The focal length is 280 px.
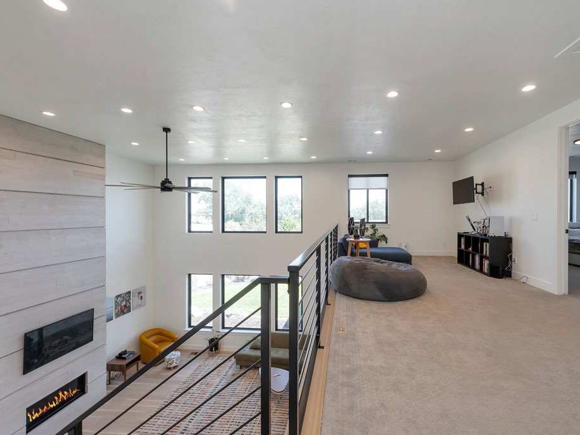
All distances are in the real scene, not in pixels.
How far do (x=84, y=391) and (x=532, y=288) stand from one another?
7541 millimetres

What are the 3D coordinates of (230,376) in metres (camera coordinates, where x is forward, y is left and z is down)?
(5.85, 1.25, 3.37)

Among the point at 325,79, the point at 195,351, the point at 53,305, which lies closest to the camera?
the point at 325,79

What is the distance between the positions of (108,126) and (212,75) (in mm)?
2671

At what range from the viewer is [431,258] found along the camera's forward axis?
667cm

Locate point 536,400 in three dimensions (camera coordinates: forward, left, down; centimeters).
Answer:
(158, -144, 107)

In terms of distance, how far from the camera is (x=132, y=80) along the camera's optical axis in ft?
9.34

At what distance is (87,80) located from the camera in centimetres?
284

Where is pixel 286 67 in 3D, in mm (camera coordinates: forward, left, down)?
(2573, 33, -1397)

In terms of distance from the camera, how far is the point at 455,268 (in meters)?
5.42

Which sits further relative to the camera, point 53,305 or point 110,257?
point 110,257

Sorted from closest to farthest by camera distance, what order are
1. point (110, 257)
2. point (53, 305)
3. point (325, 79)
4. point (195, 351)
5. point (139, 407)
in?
point (325, 79) < point (53, 305) < point (139, 407) < point (110, 257) < point (195, 351)

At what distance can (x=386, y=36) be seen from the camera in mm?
2102

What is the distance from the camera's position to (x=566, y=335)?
95.0 inches

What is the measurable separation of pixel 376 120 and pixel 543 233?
2943 millimetres

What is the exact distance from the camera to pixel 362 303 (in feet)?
11.2

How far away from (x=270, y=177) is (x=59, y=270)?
16.2ft

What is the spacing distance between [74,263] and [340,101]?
5137mm

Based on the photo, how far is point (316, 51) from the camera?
90.8 inches

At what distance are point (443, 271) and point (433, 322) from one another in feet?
9.24

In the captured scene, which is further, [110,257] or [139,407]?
[110,257]

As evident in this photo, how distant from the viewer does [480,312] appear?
9.91 ft
